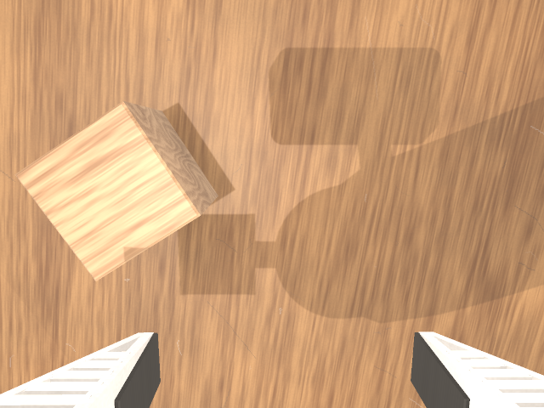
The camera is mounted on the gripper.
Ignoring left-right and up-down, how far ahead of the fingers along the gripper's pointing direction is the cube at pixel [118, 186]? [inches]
1.2 inches in the pointing direction.
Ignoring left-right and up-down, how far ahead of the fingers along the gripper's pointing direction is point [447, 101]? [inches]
3.1 inches in the pointing direction.
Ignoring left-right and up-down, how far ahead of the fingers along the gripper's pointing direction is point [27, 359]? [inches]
3.1 inches in the pointing direction.
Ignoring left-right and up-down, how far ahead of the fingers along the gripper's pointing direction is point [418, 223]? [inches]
3.1 inches in the pointing direction.
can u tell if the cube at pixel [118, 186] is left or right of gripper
Going by the photo, left.
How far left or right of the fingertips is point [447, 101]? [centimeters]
8.1 centimeters right to line up with point [447, 101].
